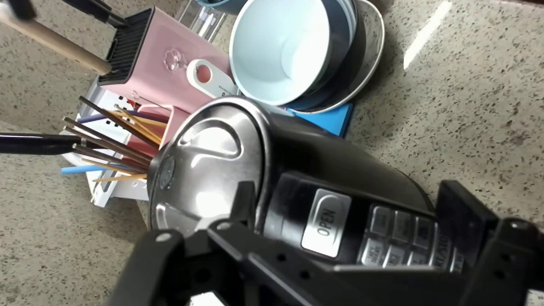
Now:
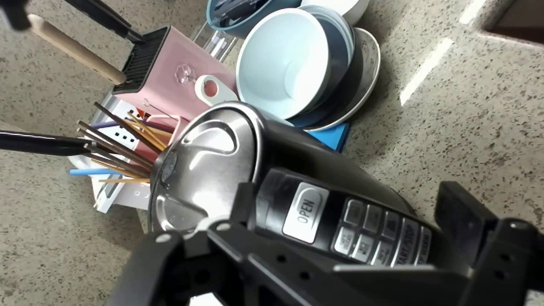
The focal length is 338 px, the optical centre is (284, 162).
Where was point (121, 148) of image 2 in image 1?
[112, 143]
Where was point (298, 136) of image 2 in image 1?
[308, 133]
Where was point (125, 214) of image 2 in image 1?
[124, 205]
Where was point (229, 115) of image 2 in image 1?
[229, 112]
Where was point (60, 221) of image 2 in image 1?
[57, 218]
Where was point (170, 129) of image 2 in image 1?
[164, 119]
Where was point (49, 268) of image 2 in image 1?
[51, 269]
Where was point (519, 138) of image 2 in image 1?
[539, 115]
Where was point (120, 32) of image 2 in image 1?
[100, 17]
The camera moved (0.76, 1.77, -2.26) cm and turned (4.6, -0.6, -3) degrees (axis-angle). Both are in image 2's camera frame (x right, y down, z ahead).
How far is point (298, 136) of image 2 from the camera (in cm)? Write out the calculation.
Same point in image 1: (308, 133)
Lens distortion: small
Without the rotation = (308, 133) rotated by (-4.6, 0.6, 3) degrees = (312, 162)
Disparity in y = 162 − 136 = 26 px
Pixels from centre = 162 − 162 = 0 px
Depth = (focal length × move down − pixels from centre × move ahead) / disparity = (338 × 1.77 − 0 × (-2.26)) / 26 = (598.26 − 0) / 26 = 598.26 / 26 = 23.0 cm
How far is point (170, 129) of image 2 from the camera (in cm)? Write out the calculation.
Same point in image 1: (164, 119)
Lens distortion: small
Without the rotation = (164, 119) rotated by (-4.6, 0.6, 3) degrees = (171, 140)
Disparity in y = 140 − 129 = 11 px
Pixels from centre = 140 − 162 = -22 px
Depth = (focal length × move down − pixels from centre × move ahead) / disparity = (338 × 1.77 − (-22) × (-2.26)) / 11 = (598.26 − 49.72) / 11 = 548.54 / 11 = 49.9 cm
